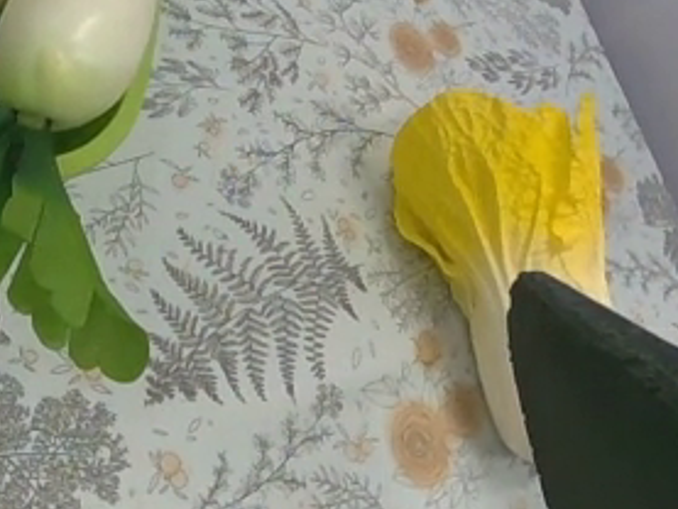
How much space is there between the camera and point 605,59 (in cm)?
81.0

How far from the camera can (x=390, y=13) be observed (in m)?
0.637

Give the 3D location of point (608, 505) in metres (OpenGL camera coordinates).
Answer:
(0.030, -0.028, -0.113)

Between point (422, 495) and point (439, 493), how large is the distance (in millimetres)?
13

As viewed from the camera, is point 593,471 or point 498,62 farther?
point 498,62

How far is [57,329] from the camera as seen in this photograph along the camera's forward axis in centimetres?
29.8

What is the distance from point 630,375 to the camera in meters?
0.105

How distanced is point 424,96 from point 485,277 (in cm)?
17.1

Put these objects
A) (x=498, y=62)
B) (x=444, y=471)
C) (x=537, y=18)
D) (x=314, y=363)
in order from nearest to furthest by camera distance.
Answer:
1. (x=314, y=363)
2. (x=444, y=471)
3. (x=498, y=62)
4. (x=537, y=18)

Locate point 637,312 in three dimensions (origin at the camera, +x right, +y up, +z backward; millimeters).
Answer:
(209, -39, -699)

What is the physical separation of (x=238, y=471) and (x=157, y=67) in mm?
207

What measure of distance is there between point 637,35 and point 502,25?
16.5 centimetres

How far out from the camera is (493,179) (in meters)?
0.492

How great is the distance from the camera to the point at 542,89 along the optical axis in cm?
72.6

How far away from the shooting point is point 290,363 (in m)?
0.483

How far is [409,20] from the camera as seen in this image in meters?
0.649

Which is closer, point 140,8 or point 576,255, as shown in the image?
point 140,8

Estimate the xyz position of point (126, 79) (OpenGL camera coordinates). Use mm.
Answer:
(-79, 65, -350)

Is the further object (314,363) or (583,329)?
(314,363)

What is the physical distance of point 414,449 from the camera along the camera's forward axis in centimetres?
51.8

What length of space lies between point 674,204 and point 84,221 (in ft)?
1.749

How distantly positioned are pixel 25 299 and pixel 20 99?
2.94 inches

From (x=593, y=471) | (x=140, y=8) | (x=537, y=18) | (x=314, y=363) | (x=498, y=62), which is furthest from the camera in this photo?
(x=537, y=18)
